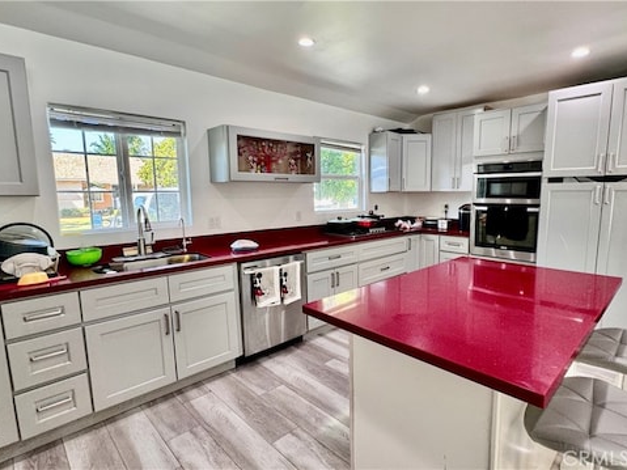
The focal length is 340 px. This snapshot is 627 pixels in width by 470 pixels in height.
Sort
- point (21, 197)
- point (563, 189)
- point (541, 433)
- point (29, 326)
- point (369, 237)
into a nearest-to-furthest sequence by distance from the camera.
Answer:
point (541, 433), point (29, 326), point (21, 197), point (563, 189), point (369, 237)

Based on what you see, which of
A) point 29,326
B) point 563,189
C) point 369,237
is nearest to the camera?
point 29,326

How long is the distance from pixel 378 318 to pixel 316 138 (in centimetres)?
252

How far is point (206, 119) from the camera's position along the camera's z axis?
300cm

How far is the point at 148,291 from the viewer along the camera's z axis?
7.30 feet

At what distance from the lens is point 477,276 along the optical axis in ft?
5.71

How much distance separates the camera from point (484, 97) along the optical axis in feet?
11.5

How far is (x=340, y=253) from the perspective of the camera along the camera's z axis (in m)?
3.24

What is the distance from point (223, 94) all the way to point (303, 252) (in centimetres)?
155

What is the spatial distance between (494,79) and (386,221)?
192cm

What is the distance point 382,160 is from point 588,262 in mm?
2400

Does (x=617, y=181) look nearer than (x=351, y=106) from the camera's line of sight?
Yes

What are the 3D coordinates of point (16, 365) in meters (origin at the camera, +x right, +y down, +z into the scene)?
(-1.47, 0.66, 1.86)

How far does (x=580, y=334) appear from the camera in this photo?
0.98 meters

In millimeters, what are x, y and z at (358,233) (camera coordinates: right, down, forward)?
(503, -14, 3609)

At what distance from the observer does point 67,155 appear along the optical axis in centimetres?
250

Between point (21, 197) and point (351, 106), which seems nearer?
point (21, 197)

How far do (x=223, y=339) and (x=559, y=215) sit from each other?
2.98 m

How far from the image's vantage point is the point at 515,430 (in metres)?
1.03

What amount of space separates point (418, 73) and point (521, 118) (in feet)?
3.88

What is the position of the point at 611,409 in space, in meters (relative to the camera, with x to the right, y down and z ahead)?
(1.03, 0.60, 1.05)

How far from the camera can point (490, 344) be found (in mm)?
949

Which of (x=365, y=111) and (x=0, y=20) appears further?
(x=365, y=111)
